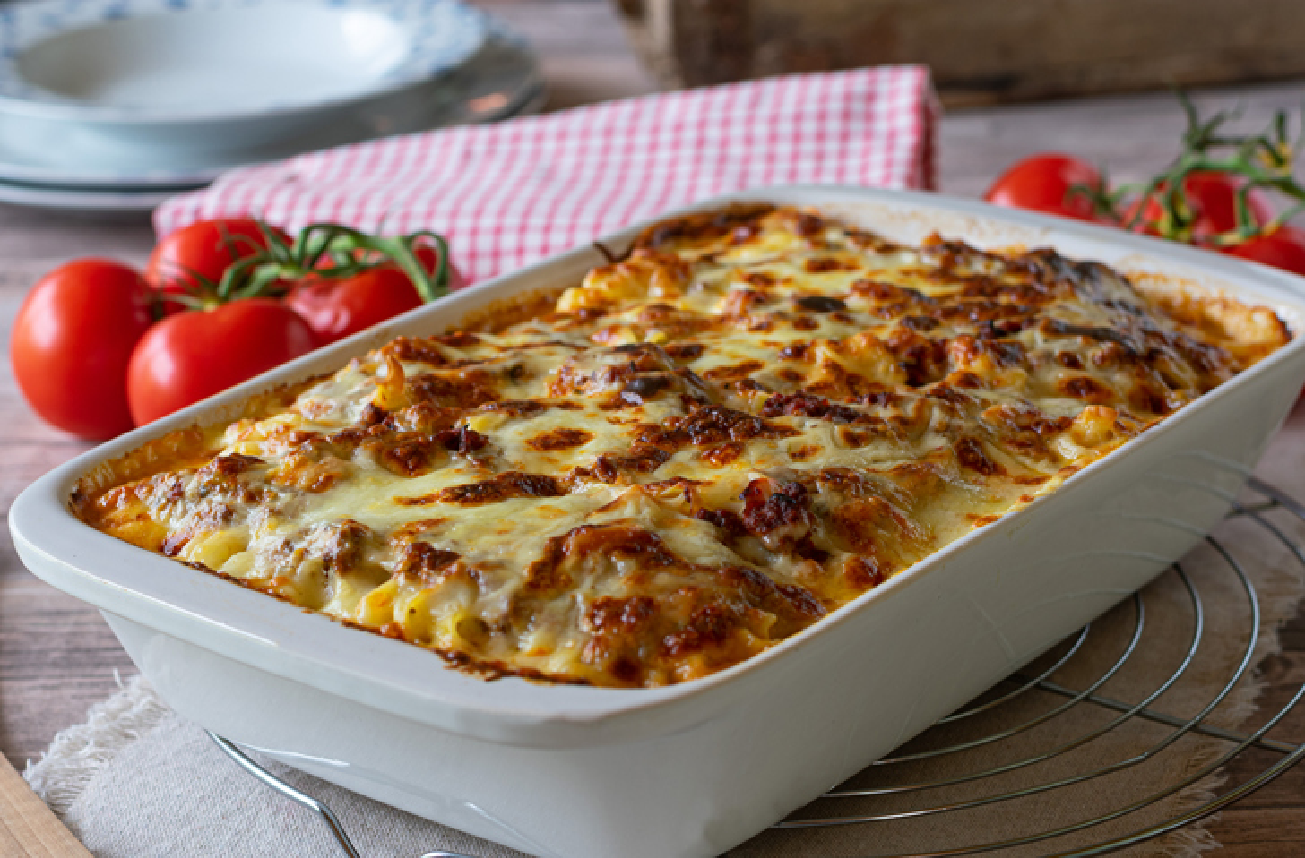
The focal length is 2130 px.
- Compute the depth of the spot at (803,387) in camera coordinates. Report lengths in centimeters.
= 48.6
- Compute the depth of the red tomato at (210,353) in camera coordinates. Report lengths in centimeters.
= 57.6
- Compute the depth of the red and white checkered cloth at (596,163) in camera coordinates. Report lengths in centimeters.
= 75.3
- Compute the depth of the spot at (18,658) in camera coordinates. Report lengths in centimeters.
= 51.5
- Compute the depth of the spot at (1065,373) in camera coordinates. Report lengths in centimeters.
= 49.3
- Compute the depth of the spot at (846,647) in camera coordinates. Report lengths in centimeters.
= 40.9
